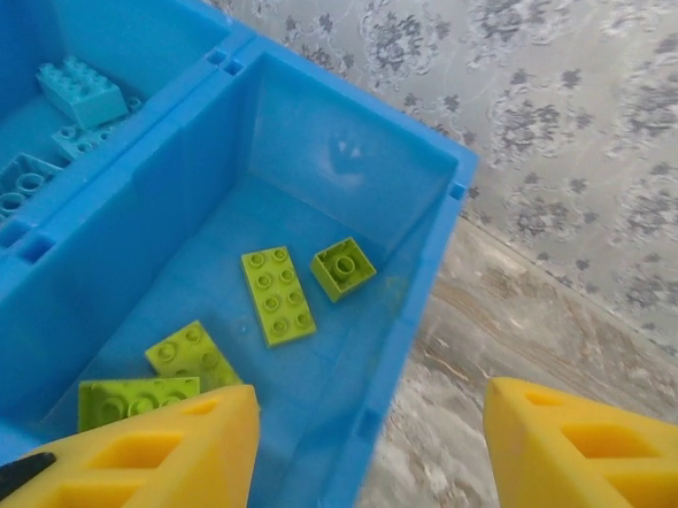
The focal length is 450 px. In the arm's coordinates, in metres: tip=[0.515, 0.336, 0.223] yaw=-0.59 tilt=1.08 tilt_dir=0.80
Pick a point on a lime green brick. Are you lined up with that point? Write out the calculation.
Lime green brick: at (284, 313)
Going straight down, the gripper lands at: (261, 492)
Offset right in the image ≈ 0.002 m
Offset up in the image ≈ 0.100 m
Image right, in the arm's axes = (cos(yaw), sin(yaw)) = (cos(-0.59), sin(-0.59)) = (0.831, -0.556)
Image up, in the arm's axes = (-sin(yaw), cos(yaw)) = (0.556, 0.831)
Move = offset right × image right + offset up × image up = 0.002 × (0.831, -0.556) + 0.100 × (0.556, 0.831) = (0.057, 0.082) m
Goal = tip + move = (0.515, 0.336) + (0.057, 0.082) = (0.572, 0.418) m
Distance to move = √(0.057² + 0.082²) = 0.100 m
Lined up (within 0.02 m)? 0.100 ≥ 0.02, so no
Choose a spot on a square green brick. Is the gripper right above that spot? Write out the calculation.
Square green brick: at (343, 267)
Going straight down, the gripper lands at: (261, 492)
Offset right in the image ≈ 0.039 m
Offset up in the image ≈ 0.137 m
Image right, in the arm's axes = (cos(yaw), sin(yaw)) = (cos(-0.59), sin(-0.59)) = (0.831, -0.556)
Image up, in the arm's axes = (-sin(yaw), cos(yaw)) = (0.556, 0.831)
Move = offset right × image right + offset up × image up = 0.039 × (0.831, -0.556) + 0.137 × (0.556, 0.831) = (0.109, 0.092) m
Goal = tip + move = (0.515, 0.336) + (0.109, 0.092) = (0.624, 0.428) m
Distance to move = √(0.109² + 0.092²) = 0.143 m
Lined up (within 0.02 m)? 0.143 ≥ 0.02, so no
